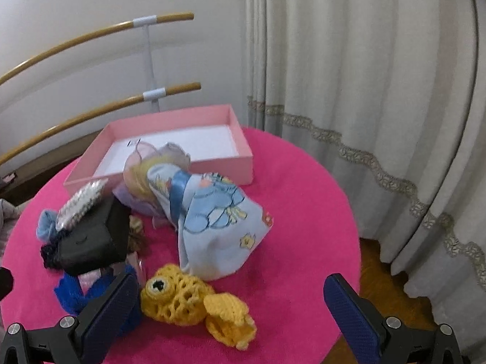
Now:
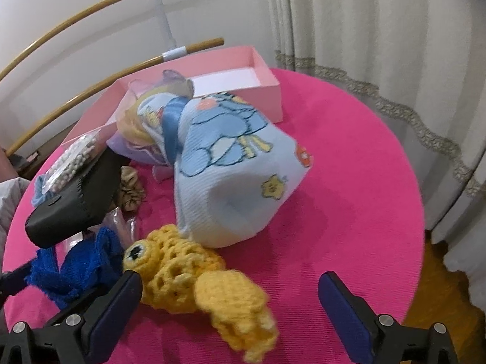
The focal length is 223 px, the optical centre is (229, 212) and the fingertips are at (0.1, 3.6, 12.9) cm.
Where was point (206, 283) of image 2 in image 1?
[211, 300]
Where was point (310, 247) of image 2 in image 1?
[271, 280]
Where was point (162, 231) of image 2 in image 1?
[167, 269]
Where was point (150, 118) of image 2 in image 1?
[159, 184]
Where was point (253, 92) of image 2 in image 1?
[231, 162]
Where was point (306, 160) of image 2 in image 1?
[269, 222]
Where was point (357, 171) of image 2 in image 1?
[308, 225]
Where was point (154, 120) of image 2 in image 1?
[162, 187]
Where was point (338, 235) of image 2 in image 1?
[292, 271]
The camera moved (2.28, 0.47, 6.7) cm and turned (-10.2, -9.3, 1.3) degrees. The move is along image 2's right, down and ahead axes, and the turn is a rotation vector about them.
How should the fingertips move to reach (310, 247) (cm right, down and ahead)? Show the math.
Match in image 1: (271, 280)
Lens distortion: small
Corrected for the turn = (271, 280) rotated by (10.2, 9.3, -1.3) degrees = (309, 239)
Disparity in y = 239 - 247 = -8 px, too small to triangulate
Estimated depth ≈ 14.4 cm
Right of the camera ≈ 5.6 cm
Down from the camera ≈ 2.4 cm
From the fingertips = (right, down, depth) - fingertips = (5.6, 2.4, 14.4) - (0.1, 3.6, 12.9) = (5.5, -1.2, 1.5) cm
Between the fingers? no
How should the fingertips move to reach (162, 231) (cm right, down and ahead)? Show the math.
Match in image 1: (167, 269)
Lens distortion: small
Corrected for the turn = (167, 269) rotated by (10.2, 9.3, -1.3) degrees = (207, 228)
Disparity in x = 207 - 162 = 45 px
Pixels from centre = 207 - 229 = -22 px
Depth = (focal length · move right - pixels from centre · move ahead) / disparity = (223 · 2.28 - (-22) · 6.7) / 45 = (508.44 - (-147.4)) / 45 = 655.84 / 45 = 14.6 cm
Right of the camera ≈ -4.6 cm
Down from the camera ≈ 1.3 cm
From the fingertips = (right, down, depth) - fingertips = (-4.6, 1.3, 14.6) - (0.1, 3.6, 12.9) = (-4.7, -2.3, 1.7) cm
Between the fingers? no
